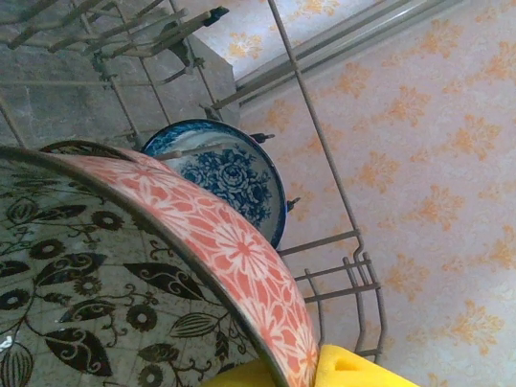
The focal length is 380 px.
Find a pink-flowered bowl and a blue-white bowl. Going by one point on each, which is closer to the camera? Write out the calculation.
Pink-flowered bowl: pixel (224, 251), depth ≈ 6.9 cm
Blue-white bowl: pixel (236, 171), depth ≈ 29.9 cm
Depths: 6.9 < 29.9
Closer to the camera: pink-flowered bowl
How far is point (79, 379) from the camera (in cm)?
12.7
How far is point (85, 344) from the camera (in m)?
0.13
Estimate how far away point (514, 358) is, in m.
0.40
